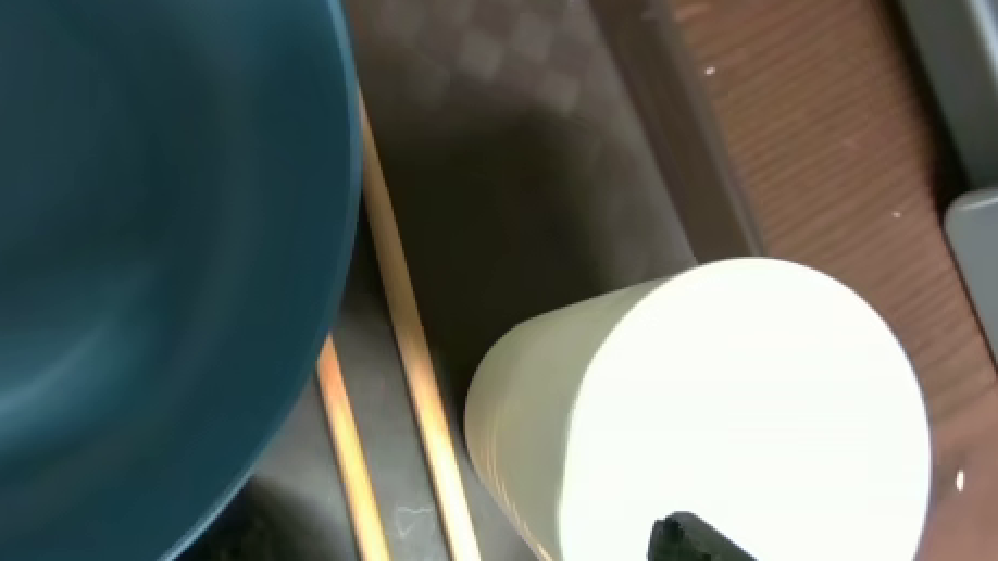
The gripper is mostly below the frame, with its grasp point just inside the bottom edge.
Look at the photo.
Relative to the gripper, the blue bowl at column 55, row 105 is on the left.
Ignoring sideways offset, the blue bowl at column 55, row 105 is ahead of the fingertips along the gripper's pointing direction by 9.8 cm.
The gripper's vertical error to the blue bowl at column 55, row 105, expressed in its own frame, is 4.1 cm up.
